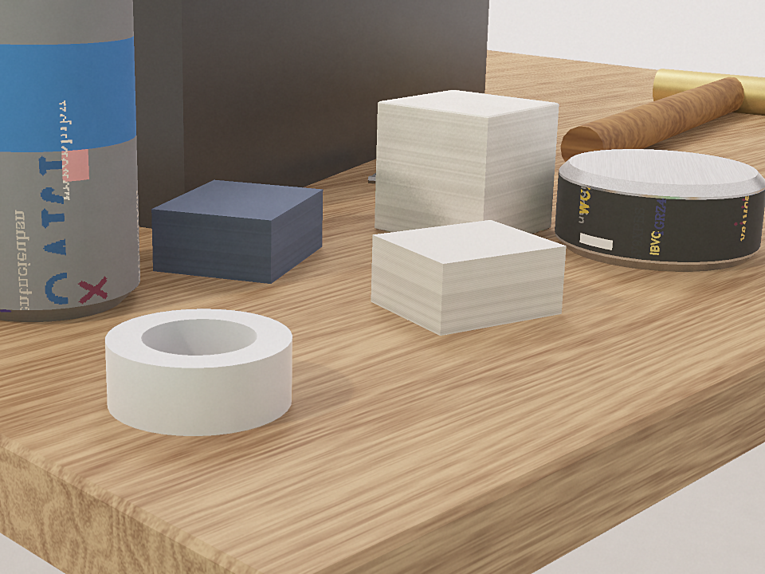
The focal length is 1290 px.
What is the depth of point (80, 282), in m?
0.425
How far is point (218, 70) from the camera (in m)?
0.557
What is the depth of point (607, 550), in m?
2.113
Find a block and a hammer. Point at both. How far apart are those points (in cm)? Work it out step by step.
Block: pixel (467, 276), depth: about 42.6 cm
Hammer: pixel (669, 111), depth: about 78.8 cm
Offset across the image: about 18.0 cm
Depth offset = 78.8 - 42.6 = 36.2 cm
Distance = sqrt(offset across the image^2 + depth offset^2) = sqrt(18.0^2 + 36.2^2) = 40.4 cm
